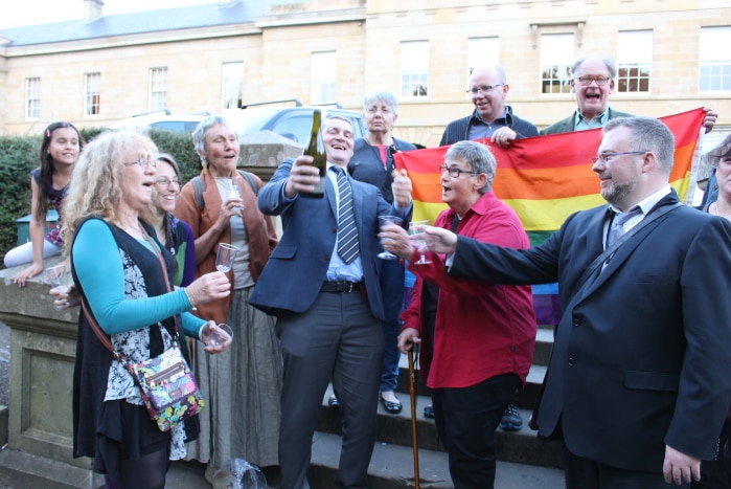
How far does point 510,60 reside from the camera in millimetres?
24000

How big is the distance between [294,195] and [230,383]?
133cm

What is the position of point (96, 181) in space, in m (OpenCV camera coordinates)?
(-1.11, -0.26, 2.38)

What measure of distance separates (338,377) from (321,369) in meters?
0.14

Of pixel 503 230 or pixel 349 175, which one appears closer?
pixel 503 230

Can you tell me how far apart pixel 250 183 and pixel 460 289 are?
172 centimetres

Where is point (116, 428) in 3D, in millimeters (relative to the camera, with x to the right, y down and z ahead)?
(-976, 722, 2262)

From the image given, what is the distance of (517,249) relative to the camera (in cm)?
281

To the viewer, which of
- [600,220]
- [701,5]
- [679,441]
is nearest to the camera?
[679,441]

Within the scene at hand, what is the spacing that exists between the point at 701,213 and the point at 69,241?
2477 millimetres

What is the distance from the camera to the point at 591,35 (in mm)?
23375

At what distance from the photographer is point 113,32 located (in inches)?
1287

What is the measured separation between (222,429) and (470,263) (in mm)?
1946

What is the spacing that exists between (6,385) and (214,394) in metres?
2.29

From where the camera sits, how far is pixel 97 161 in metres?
2.39

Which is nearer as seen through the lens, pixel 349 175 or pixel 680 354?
pixel 680 354

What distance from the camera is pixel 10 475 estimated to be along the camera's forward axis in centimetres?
375

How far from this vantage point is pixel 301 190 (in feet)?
9.40

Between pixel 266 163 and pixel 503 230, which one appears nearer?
pixel 503 230

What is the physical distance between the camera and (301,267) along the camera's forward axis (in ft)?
10.3

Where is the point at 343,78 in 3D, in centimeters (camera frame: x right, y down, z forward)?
(-101, -762, 2644)

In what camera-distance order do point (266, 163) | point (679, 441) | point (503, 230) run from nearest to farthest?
point (679, 441) → point (503, 230) → point (266, 163)

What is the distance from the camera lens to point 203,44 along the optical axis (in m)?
29.3
